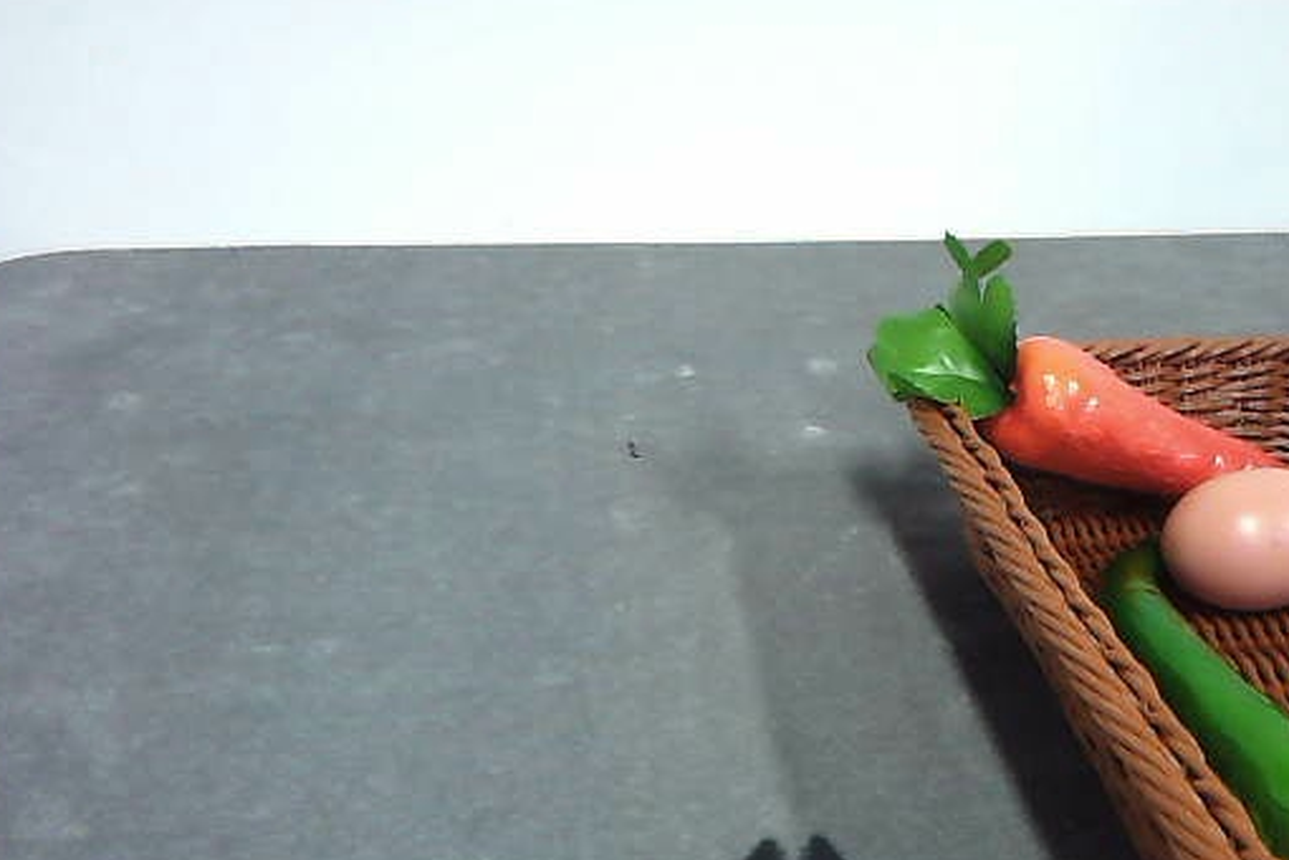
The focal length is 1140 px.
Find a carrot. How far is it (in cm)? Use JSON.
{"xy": [1120, 428], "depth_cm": 37.6}
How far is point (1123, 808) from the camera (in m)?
0.267
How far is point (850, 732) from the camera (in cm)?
33.1
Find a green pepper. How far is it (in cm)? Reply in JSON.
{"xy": [1259, 742], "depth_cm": 26.4}
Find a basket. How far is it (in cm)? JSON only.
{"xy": [1158, 820], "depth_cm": 21.7}
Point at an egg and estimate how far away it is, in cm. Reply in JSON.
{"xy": [1259, 534], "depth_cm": 34.4}
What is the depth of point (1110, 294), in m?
0.683
